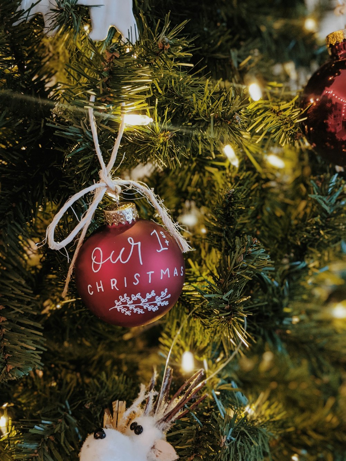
What depth would a depth sensor at the camera report for the warm glowing light at x=137, y=119? Reply in plain English. Answer: In camera coordinates, the warm glowing light at x=137, y=119 has a depth of 34 cm.
distance from camera to the raffia ribbon at x=98, y=197? Reply in plain English. Answer: Looking through the camera, the raffia ribbon at x=98, y=197 is about 33 cm away.
Depth to the dark red ornament at x=129, y=269, please. Reply in plain English. Answer: The dark red ornament at x=129, y=269 has a depth from the camera of 33 cm.
Which one is more in the foreground, the gold ornament cap at x=121, y=213 or the spot at pixel x=213, y=349? Reply in plain English. Answer: In the depth comparison of the gold ornament cap at x=121, y=213 and the spot at pixel x=213, y=349, the closer one is the gold ornament cap at x=121, y=213.
Distance of the spot at pixel x=155, y=136 from the lens? Reply in plain English. Answer: Seen from the camera, the spot at pixel x=155, y=136 lies at a depth of 35 cm.
Does the spot at pixel x=94, y=267 fall at a range of less than 80 cm from the camera? Answer: Yes
